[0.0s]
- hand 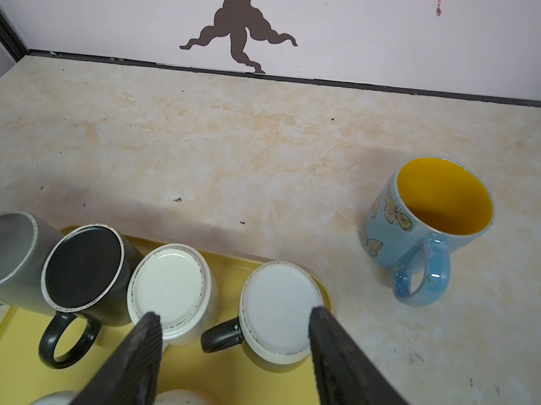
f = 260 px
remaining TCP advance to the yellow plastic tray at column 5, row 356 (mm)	121
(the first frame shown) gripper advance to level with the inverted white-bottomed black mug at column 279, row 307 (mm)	83
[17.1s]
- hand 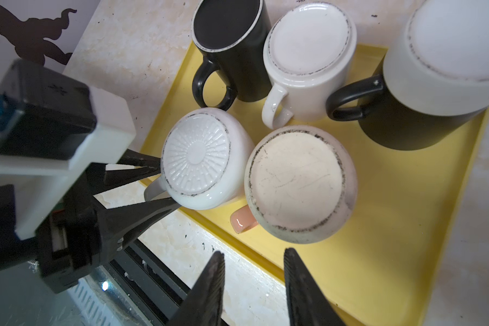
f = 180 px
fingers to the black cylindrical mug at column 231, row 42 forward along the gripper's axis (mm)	135
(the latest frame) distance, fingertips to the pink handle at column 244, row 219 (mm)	80
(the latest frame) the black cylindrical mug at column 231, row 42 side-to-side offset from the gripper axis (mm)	left: 18
